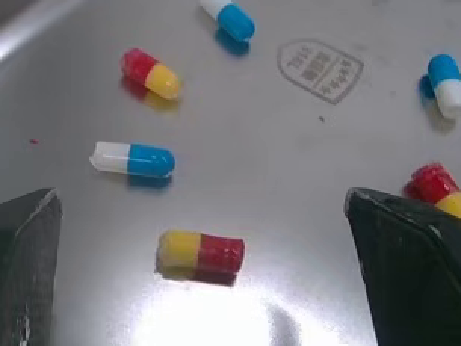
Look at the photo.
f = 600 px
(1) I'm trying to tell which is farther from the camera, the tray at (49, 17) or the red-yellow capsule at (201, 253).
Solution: The tray.
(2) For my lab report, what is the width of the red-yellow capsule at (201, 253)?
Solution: 1.1 centimeters.
